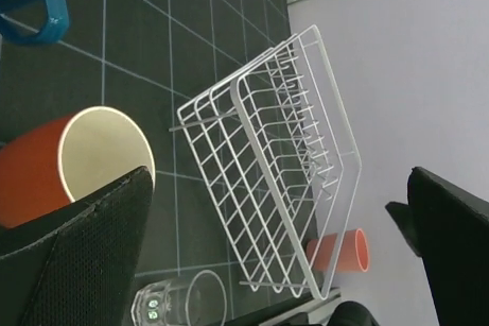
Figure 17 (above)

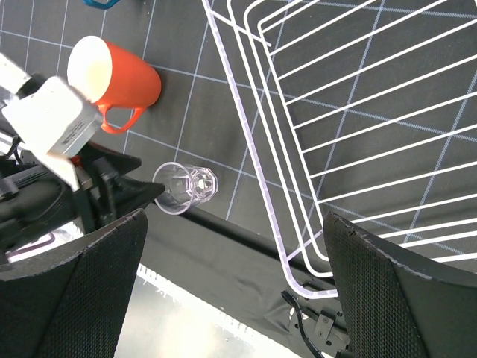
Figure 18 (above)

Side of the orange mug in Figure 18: left.
